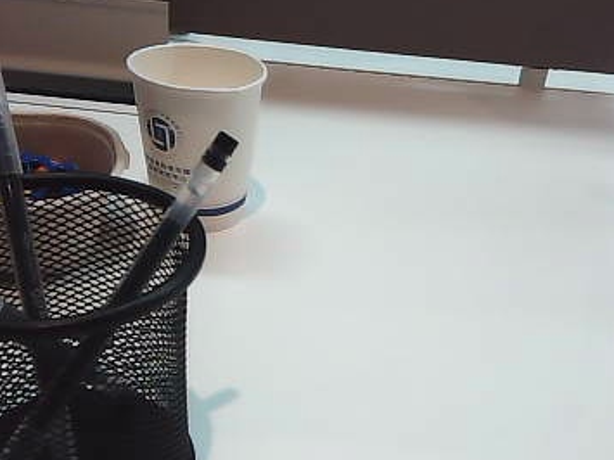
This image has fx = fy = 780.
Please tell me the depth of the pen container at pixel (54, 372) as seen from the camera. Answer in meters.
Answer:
I'd say 0.21 m.
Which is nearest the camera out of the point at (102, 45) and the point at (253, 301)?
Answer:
The point at (253, 301) sits closer.
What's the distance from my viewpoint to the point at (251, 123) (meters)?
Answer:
That's 0.43 m.
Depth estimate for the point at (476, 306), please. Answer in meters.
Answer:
Roughly 0.40 m.
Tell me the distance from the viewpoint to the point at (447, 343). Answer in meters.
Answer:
Roughly 0.37 m from the viewpoint.
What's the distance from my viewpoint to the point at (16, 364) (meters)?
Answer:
0.21 m or so.
